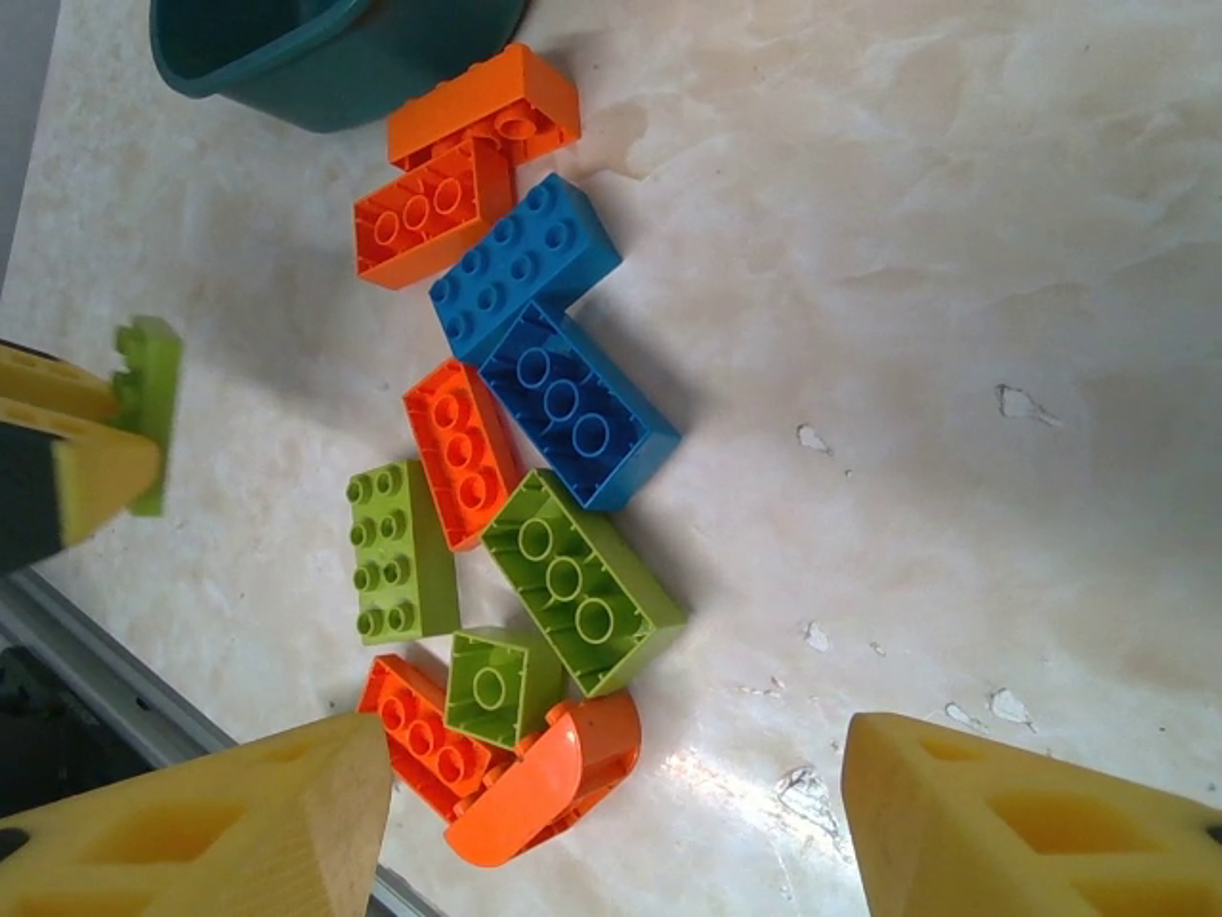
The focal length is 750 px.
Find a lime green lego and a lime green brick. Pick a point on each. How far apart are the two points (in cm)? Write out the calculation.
Lime green lego: pixel (600, 606), depth: about 22.2 cm
Lime green brick: pixel (506, 677), depth: about 23.4 cm
Offset in the image plane: about 3.8 cm
Depth offset = 23.4 - 22.2 = 1.2 cm
Total distance = sqrt(offset in the image plane^2 + depth offset^2) = sqrt(3.8^2 + 1.2^2) = 4.0 cm
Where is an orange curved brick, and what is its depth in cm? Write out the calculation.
Pixel: (569, 765)
Edge pixels: (468, 861), (632, 701)
Apparent span = sqrt((632 - 468)^2 + (861 - 701)^2) = 229 px
Real span: about 6.7 cm
Depth = focal length * real span / apparent span = 750 * 6.7 / 229 = 21.9 cm
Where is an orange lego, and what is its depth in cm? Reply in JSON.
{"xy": [472, 467], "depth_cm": 26.3}
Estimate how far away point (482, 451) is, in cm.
26.3
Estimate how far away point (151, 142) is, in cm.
43.7
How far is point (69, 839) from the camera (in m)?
0.063
